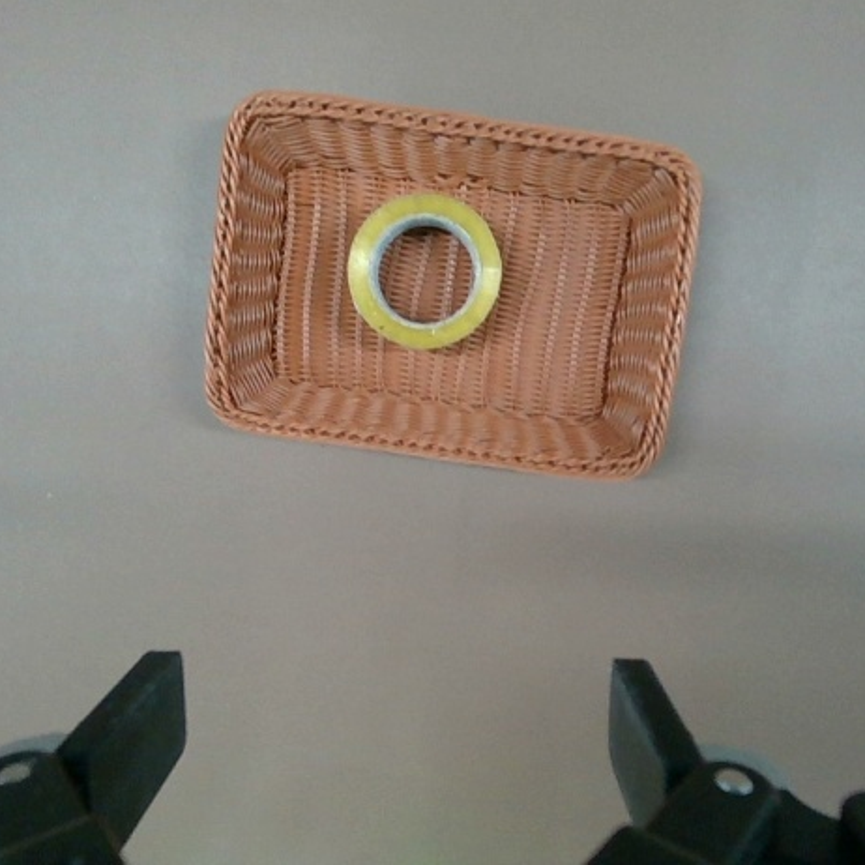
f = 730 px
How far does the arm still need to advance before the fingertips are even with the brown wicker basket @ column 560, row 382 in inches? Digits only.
17.1
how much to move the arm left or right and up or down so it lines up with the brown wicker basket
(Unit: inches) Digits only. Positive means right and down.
[4.1, -2.3]
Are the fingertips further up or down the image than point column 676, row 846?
up
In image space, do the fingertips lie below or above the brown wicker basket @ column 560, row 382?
below
